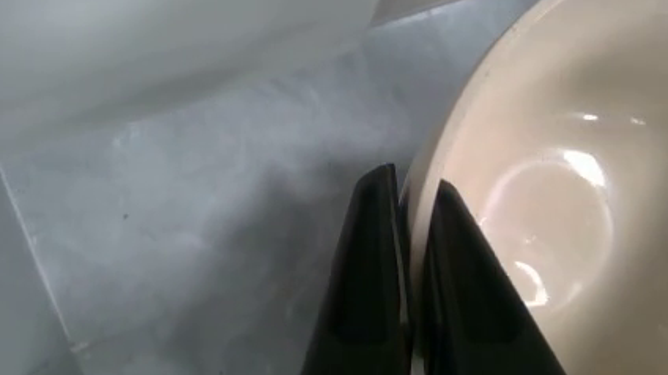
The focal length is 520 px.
the surface at x=200, y=257 depth from viewpoint (cm): 62.9
the surface at x=638, y=90 ↔ the surface at x=40, y=175 distance (cm): 61.5
Distance (the surface at x=200, y=257, the surface at x=441, y=40) (cm): 39.7
depth to the surface at x=235, y=289 (cm): 63.7
camera range to the surface at x=441, y=40 (cm): 64.0
depth reading for the surface at x=306, y=123 (cm): 63.0
the surface at x=638, y=90 depth from viewpoint (cm): 14.6
